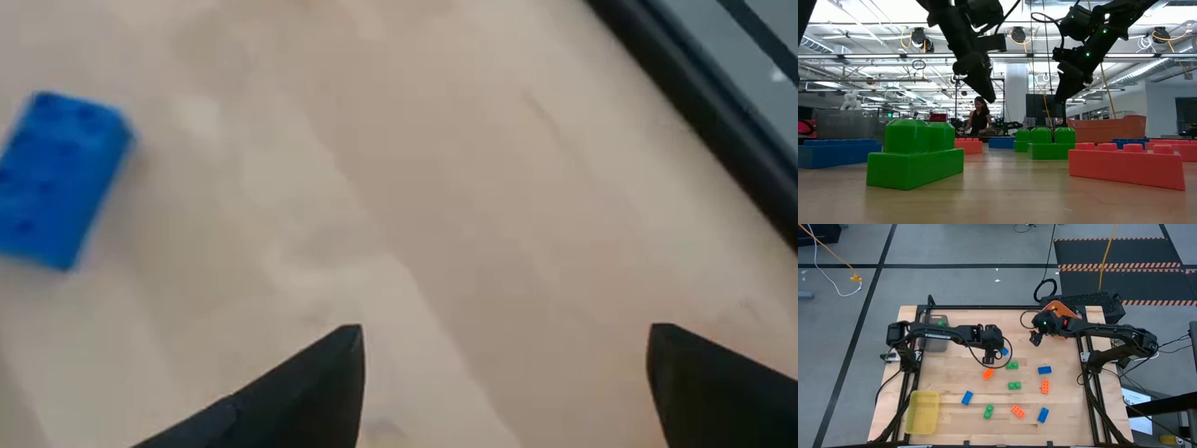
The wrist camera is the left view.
lateral gap from the fingertips to the blue block near (x=46, y=176) (cm; use signs: + is right) ... -15
jaw tips to the blue block near (x=46, y=176) forward along the gripper's pointing direction (cm) ... 10
